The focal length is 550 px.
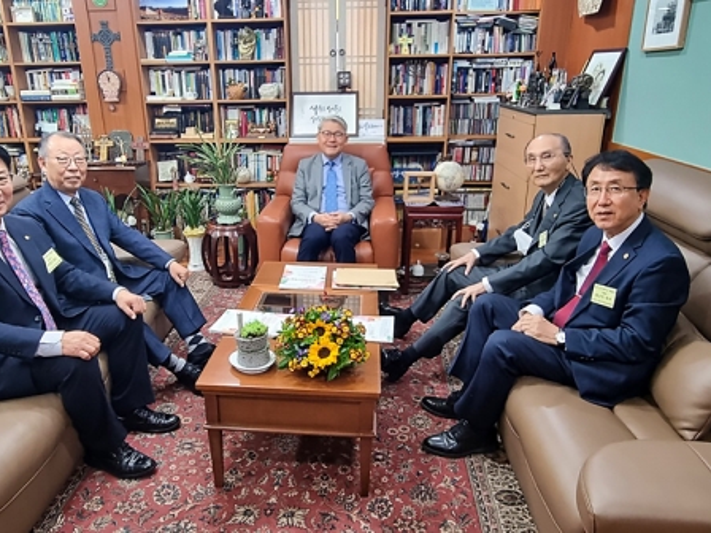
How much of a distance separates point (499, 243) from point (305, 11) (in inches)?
107

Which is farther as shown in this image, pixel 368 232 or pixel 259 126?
pixel 259 126

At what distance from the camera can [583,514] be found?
1.26 m

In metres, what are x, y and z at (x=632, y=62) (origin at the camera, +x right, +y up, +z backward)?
(1.52, 1.13, -3.16)

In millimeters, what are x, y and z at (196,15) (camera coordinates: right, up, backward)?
(-1240, 1952, -4141)

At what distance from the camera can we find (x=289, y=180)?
12.3 feet

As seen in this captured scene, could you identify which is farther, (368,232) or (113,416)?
(368,232)

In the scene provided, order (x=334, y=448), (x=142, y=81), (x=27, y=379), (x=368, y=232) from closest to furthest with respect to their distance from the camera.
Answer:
(x=27, y=379), (x=334, y=448), (x=368, y=232), (x=142, y=81)

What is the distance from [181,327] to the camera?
2.56 m

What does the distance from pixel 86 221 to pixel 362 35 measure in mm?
2887

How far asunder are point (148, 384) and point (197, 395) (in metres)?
0.32

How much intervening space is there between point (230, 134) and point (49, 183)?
2.29 metres

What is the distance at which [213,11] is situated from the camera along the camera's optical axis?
4.13m

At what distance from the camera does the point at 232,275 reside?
3.63 m

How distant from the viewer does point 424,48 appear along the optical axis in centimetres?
433

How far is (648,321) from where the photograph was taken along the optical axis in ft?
5.60

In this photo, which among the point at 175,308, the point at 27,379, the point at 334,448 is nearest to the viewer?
the point at 27,379

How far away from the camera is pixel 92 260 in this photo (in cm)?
235

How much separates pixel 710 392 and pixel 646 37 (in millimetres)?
2177

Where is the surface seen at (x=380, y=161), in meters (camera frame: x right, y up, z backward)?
(0.16, 0.72, -3.76)

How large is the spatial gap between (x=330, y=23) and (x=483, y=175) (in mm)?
1754

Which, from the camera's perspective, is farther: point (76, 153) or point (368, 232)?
point (368, 232)

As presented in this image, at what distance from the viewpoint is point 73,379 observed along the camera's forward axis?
1.74 m
